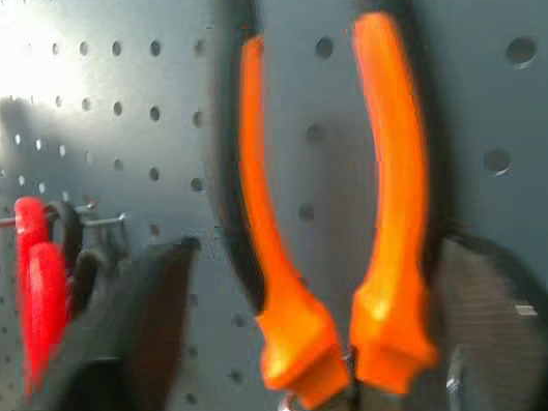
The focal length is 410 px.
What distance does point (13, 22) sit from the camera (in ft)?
0.729

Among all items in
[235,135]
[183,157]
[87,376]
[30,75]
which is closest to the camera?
[87,376]

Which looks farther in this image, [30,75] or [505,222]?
[30,75]

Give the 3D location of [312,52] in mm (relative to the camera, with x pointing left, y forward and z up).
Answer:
(-12, 128, 48)

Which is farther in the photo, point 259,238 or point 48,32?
point 48,32

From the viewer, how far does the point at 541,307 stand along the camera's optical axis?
68 mm

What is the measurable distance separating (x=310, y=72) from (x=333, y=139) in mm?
22

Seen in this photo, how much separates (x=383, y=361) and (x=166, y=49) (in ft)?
0.452

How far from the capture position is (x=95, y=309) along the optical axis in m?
0.070

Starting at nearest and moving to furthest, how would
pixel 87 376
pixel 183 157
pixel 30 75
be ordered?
1. pixel 87 376
2. pixel 183 157
3. pixel 30 75

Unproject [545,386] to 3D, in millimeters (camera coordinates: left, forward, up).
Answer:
(-42, 62, -28)

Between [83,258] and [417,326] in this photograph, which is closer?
[417,326]

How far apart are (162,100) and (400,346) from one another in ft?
0.428

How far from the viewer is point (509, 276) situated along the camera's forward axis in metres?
0.075

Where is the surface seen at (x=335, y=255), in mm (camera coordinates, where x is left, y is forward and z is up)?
(-21, 137, -17)

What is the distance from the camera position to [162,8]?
0.160 metres

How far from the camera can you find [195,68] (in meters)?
0.156

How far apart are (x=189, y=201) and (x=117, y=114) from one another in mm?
56

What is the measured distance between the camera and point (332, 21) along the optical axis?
0.400ft

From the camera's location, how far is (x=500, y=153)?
0.346 ft

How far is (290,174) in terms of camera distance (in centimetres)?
14.2

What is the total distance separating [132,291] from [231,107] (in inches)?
1.74

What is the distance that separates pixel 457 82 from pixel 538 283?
2.25 inches
